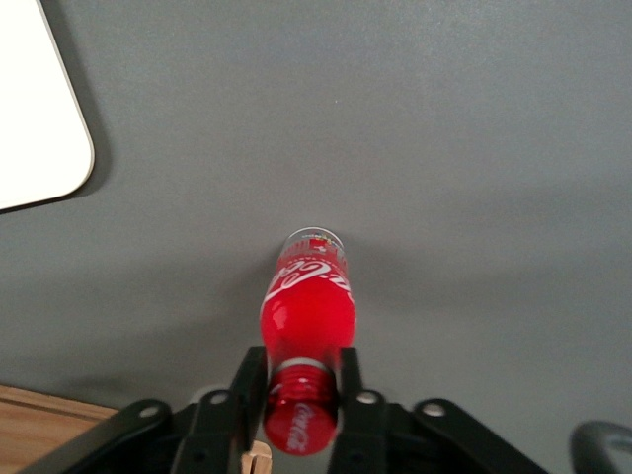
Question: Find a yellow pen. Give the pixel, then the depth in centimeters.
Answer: I can't see the yellow pen here.

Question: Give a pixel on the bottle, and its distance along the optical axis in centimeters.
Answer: (308,311), 17 cm

